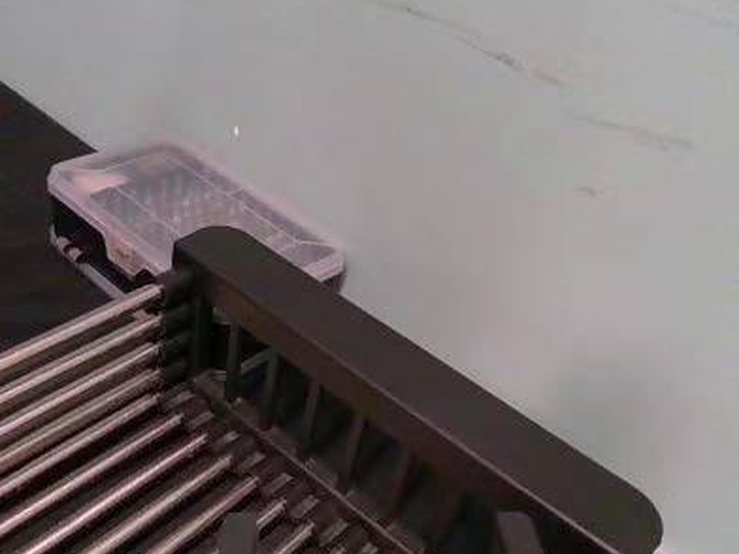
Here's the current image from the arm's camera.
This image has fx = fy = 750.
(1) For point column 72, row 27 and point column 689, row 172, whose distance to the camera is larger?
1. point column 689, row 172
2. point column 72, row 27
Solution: 2
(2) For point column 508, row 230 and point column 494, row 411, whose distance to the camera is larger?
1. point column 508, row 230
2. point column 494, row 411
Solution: 1
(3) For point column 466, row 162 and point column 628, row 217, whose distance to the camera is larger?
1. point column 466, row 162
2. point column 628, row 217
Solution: 1
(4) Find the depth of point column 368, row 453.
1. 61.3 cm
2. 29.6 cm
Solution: 2
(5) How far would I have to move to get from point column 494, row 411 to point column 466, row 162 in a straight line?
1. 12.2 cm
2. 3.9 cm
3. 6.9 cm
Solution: 1
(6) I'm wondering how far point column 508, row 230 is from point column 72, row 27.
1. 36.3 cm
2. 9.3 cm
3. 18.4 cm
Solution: 1
